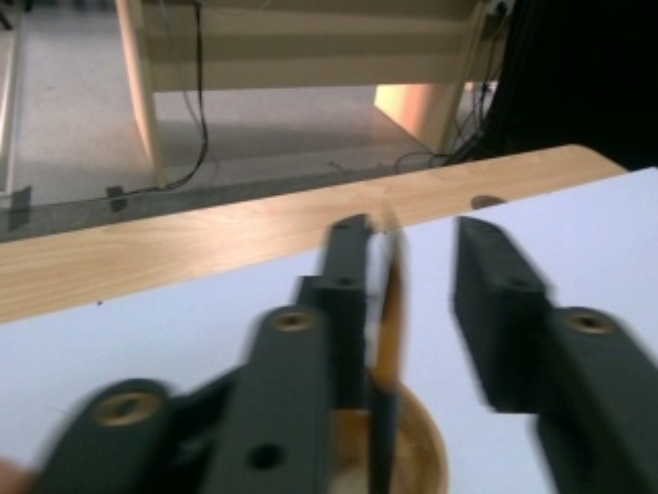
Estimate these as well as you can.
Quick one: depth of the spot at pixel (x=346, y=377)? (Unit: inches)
Approximately 3.4 inches.
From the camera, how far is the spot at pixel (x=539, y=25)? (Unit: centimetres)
Its depth is about 123.2 centimetres.
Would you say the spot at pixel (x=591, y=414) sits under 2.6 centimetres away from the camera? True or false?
false
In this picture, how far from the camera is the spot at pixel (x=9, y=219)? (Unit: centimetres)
I'd estimate 140.4 centimetres.
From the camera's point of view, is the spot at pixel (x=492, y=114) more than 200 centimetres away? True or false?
false
